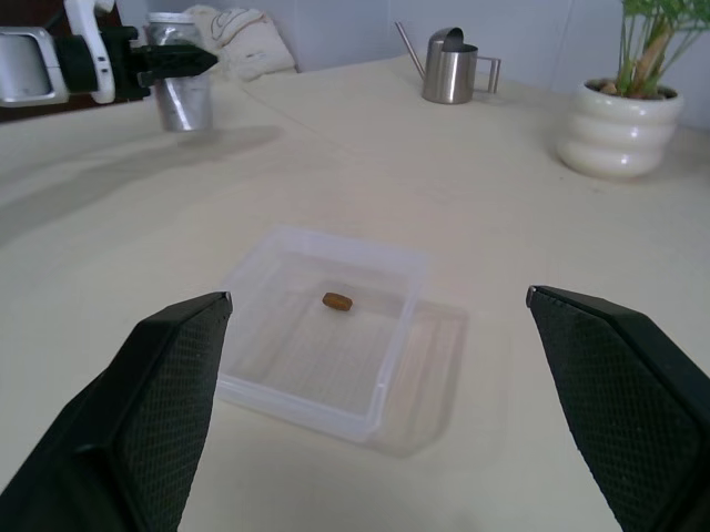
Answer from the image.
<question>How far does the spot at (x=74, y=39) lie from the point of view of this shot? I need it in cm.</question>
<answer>36.3cm</answer>
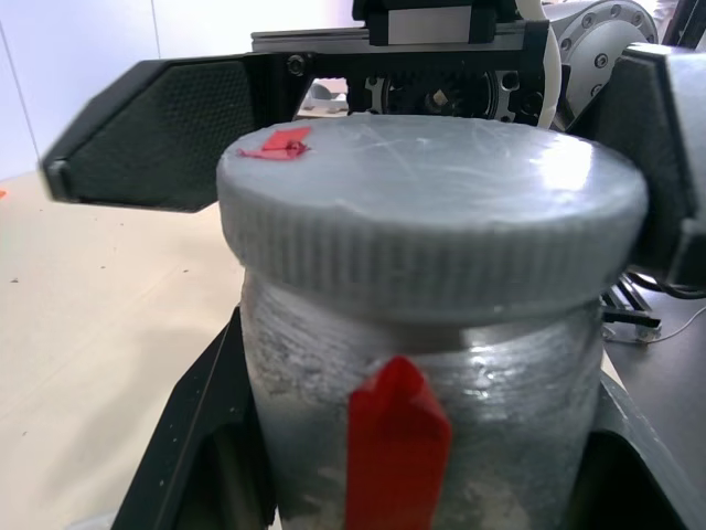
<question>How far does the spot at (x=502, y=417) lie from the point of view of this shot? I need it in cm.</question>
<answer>5.5cm</answer>
